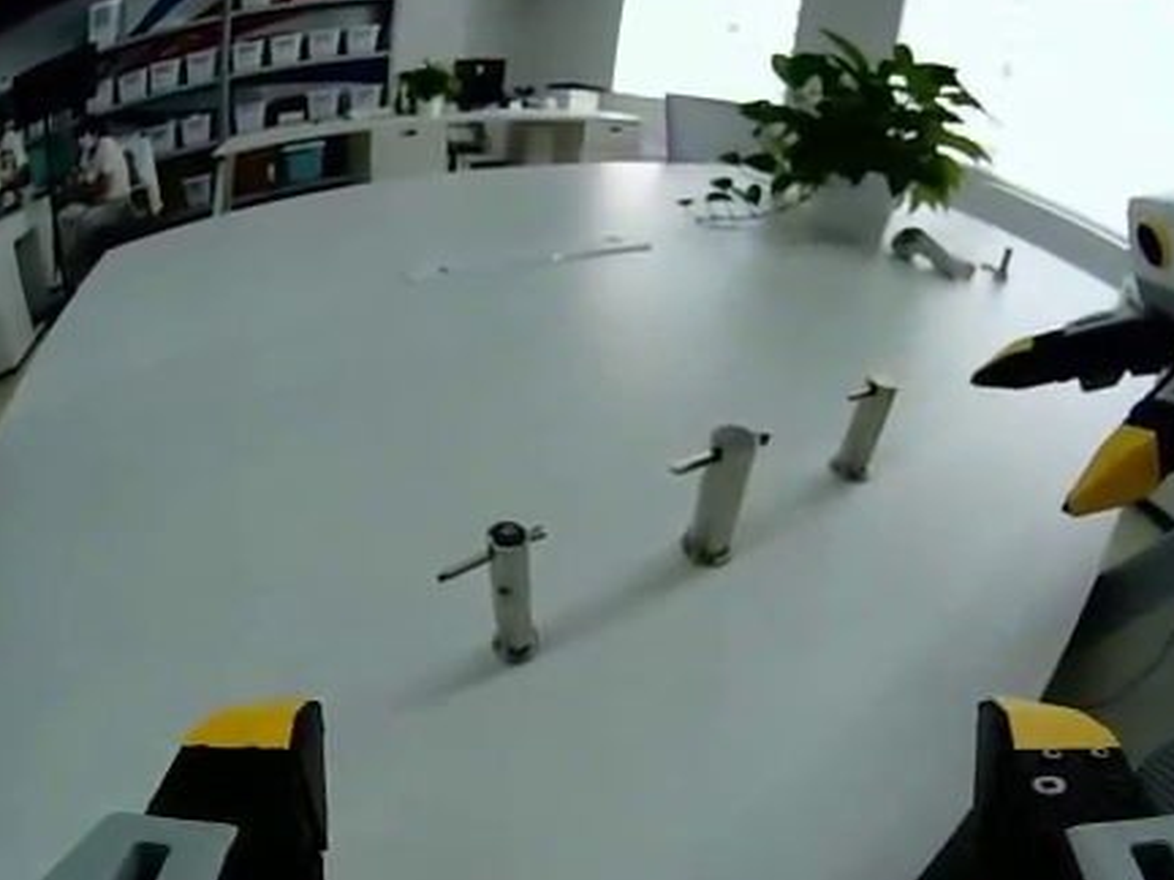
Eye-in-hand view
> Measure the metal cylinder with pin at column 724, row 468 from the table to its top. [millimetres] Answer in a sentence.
In this pose, the height of the metal cylinder with pin at column 724, row 468 is 65mm.
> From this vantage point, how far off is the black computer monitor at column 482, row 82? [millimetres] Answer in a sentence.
As far as I can tell, the black computer monitor at column 482, row 82 is 3001mm from the camera.
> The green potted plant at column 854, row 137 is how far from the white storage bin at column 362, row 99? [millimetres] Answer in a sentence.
The green potted plant at column 854, row 137 lies at a distance from the white storage bin at column 362, row 99 of about 4748mm.
